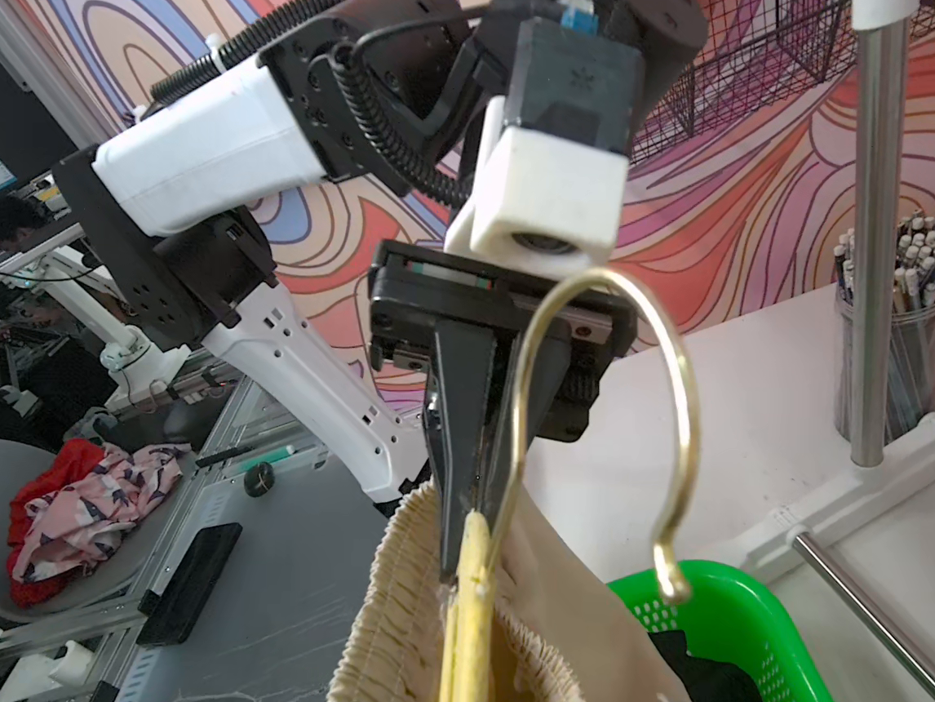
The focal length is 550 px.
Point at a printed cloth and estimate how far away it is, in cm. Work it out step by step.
Position in the image: (83, 518)
Edge pixels: (76, 480), (121, 541)
Size in the image = √((121 - 76)² + (541 - 480)²) = 76 px
Physical size ≈ 13.7 cm
Distance = focal length · physical size / size in the image = 550 · 13.7 / 76 = 99.1 cm
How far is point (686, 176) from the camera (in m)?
0.680
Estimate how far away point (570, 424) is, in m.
0.244
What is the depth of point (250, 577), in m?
0.728
